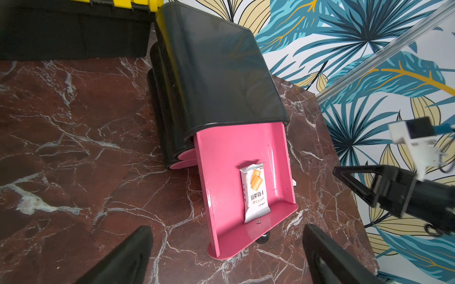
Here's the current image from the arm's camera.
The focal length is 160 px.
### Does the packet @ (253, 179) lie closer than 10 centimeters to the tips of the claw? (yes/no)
no

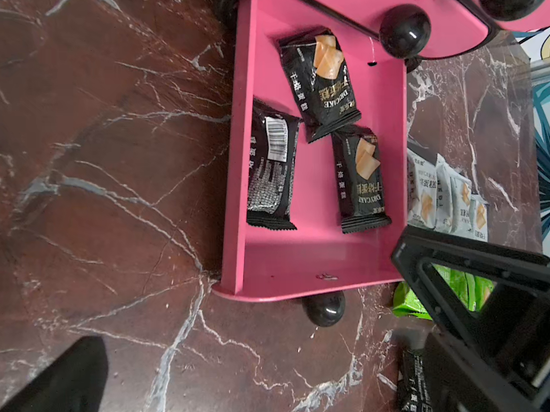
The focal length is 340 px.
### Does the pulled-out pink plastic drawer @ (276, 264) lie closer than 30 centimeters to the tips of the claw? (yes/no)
yes

